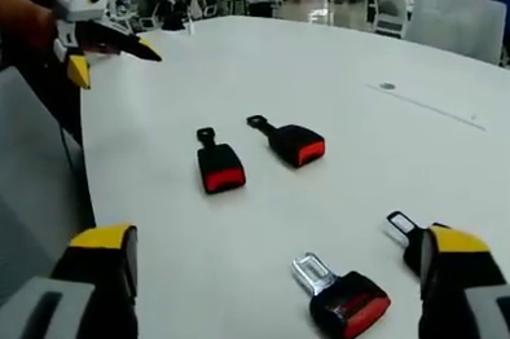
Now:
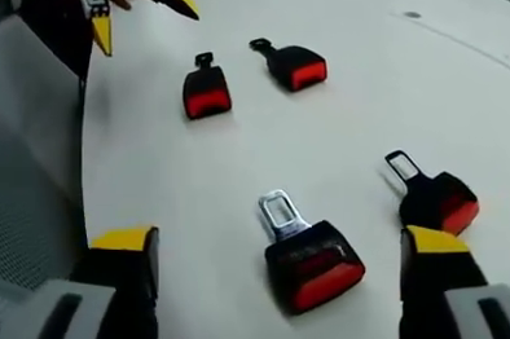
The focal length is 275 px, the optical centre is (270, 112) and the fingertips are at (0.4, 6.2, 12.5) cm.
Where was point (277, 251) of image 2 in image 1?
[324, 298]
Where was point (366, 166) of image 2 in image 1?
[371, 227]
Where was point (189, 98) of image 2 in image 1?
[207, 175]
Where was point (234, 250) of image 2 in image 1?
[277, 305]
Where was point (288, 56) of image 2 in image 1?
[288, 134]
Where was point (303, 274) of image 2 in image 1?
[349, 310]
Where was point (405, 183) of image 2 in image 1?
[406, 235]
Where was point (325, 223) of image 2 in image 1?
[354, 272]
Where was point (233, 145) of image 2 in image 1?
[254, 217]
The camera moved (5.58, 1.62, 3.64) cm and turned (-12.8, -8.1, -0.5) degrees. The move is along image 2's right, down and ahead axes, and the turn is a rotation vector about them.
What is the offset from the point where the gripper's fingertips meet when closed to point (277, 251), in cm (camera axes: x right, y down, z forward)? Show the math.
Match in image 1: (324, 298)
Lens distortion: too large to triangulate
Estimated depth ≈ 13.9 cm
Right of the camera ≈ 0.4 cm
Down from the camera ≈ 7.8 cm
From the fingertips = (right, down, depth) - fingertips = (0.4, 7.8, 13.9) - (0.4, 6.2, 12.5) = (0.0, 1.6, 1.4) cm
Between the fingers? maybe
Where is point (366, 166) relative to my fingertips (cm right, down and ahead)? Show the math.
Match in image 1: (371, 227)
Lens distortion: too large to triangulate
Estimated depth ≈ 21.3 cm
Right of the camera ≈ 8.0 cm
Down from the camera ≈ 4.5 cm
From the fingertips = (right, down, depth) - fingertips = (8.0, 4.5, 21.3) - (0.4, 6.2, 12.5) = (7.6, -1.7, 8.8) cm
Between the fingers? no
